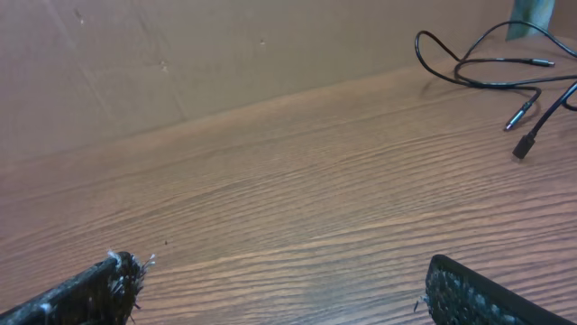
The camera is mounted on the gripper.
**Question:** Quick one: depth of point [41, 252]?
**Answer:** 36 cm

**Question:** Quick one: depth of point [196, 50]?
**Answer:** 54 cm

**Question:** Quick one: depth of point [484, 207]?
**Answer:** 27 cm

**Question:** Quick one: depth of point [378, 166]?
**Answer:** 35 cm

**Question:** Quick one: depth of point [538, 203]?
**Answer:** 26 cm

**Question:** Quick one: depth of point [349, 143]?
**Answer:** 41 cm

